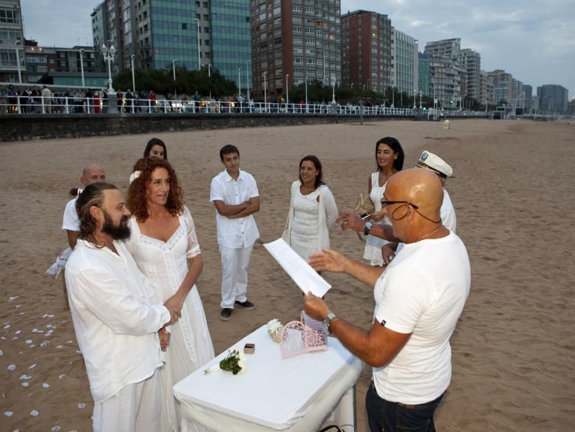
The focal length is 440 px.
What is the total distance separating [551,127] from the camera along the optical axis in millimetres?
61175

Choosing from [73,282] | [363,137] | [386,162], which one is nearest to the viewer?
[73,282]

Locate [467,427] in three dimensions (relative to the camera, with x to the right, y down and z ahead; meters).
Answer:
(1.51, 1.76, 3.67)

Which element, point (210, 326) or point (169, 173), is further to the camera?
point (210, 326)

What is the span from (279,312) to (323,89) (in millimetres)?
77139

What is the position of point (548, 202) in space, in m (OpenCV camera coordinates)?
(7.43, -0.38, 12.48)

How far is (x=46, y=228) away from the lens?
1016 cm

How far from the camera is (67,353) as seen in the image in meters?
5.05

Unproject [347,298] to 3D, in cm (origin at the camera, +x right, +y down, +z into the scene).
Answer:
(89, 123, 654)

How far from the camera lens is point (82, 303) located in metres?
2.38

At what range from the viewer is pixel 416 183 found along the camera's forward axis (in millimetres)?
1981

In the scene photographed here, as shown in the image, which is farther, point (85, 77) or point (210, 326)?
point (85, 77)

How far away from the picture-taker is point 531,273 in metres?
7.35

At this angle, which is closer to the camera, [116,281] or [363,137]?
[116,281]

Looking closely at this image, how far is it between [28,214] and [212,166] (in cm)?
741

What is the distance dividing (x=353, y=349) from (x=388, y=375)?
261 millimetres

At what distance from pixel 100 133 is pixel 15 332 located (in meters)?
22.0

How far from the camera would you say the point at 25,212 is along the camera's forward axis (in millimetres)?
11343

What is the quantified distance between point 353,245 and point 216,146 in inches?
581

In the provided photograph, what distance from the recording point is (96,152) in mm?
19380

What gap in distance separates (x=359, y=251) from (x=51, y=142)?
62.1 ft

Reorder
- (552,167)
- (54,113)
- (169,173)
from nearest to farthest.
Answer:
(169,173), (552,167), (54,113)

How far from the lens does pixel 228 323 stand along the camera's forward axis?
18.8 ft
